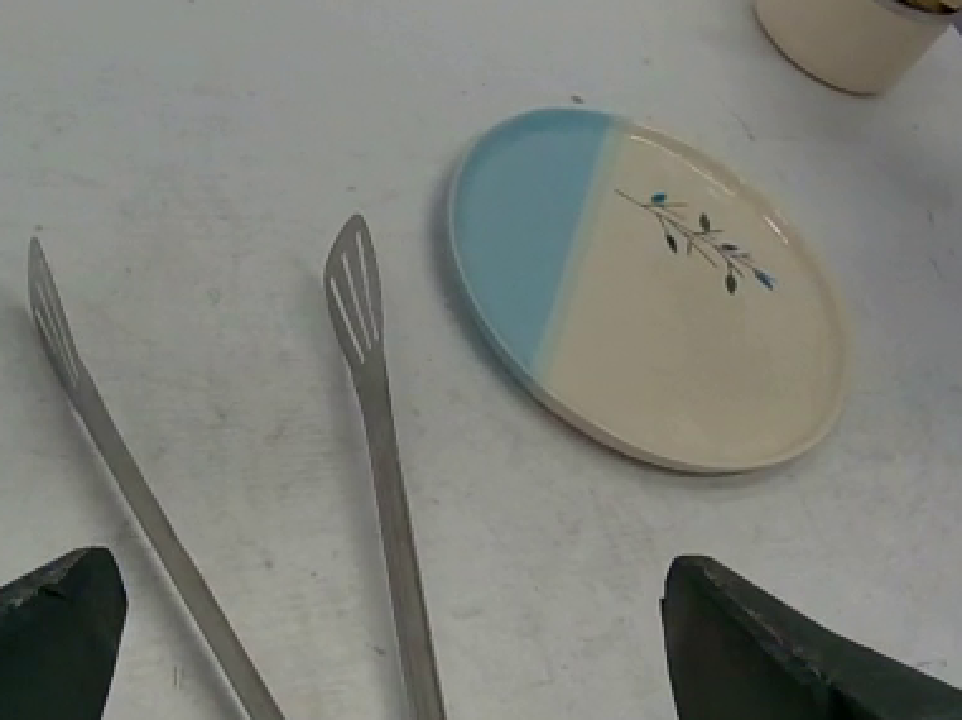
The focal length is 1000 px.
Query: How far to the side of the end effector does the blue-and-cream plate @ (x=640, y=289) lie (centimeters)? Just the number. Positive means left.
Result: -10.3
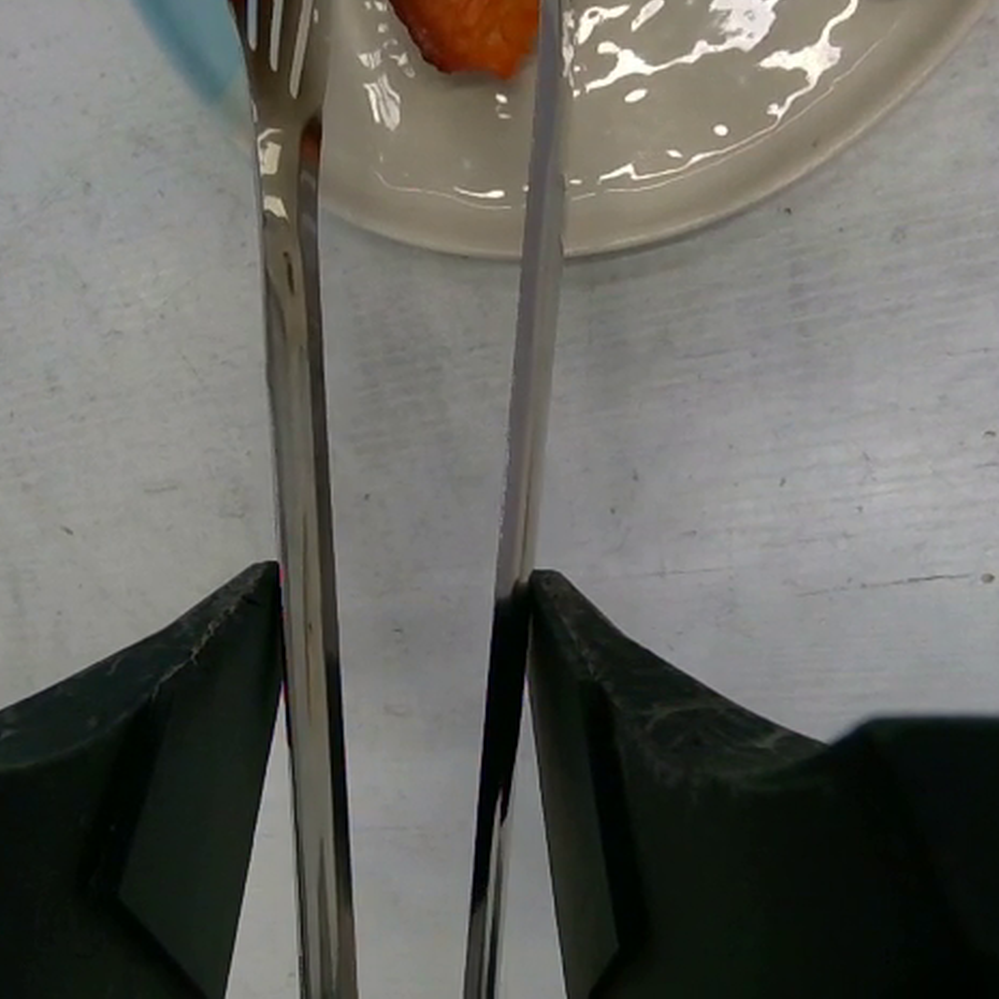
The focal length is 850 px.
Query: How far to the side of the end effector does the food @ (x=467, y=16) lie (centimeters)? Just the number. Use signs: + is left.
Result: -1.1
